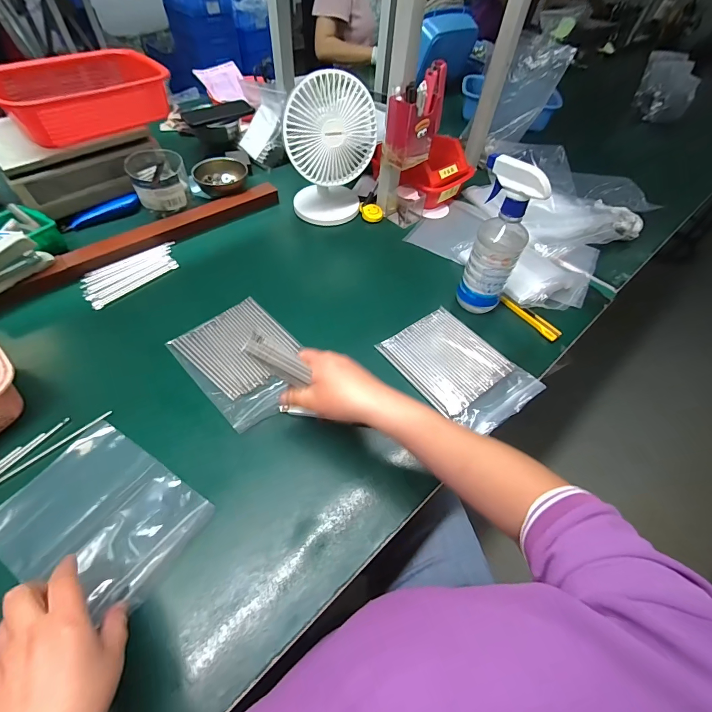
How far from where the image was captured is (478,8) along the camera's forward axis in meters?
1.22

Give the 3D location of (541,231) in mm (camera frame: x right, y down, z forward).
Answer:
(365, -246, 693)

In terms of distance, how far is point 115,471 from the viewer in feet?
1.33

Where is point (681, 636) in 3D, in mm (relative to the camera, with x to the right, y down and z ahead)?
(168, 145, 182)

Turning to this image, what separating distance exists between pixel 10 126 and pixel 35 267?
1.079ft

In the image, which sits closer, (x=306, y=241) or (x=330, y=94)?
(x=330, y=94)

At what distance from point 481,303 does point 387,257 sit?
0.27 meters

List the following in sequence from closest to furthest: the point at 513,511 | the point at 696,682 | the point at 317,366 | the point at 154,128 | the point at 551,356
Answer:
the point at 696,682
the point at 513,511
the point at 317,366
the point at 551,356
the point at 154,128

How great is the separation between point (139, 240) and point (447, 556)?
2.484 feet

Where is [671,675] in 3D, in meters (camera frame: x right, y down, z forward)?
(0.152, 0.154, 0.169)

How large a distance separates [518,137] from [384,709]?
1.09 m

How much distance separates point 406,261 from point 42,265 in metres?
0.63

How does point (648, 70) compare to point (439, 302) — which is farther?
point (648, 70)

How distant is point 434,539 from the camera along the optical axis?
1.670ft

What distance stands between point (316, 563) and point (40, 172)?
0.79m

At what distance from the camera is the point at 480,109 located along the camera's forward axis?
2.655 ft

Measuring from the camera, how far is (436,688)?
22.0 cm

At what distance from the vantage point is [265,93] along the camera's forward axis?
800 millimetres

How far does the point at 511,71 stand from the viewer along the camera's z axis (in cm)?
80.7

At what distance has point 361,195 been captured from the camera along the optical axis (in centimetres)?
77.5

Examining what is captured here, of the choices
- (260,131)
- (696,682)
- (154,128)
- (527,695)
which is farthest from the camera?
(154,128)

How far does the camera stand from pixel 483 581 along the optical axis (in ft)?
1.60

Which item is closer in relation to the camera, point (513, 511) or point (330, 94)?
point (513, 511)
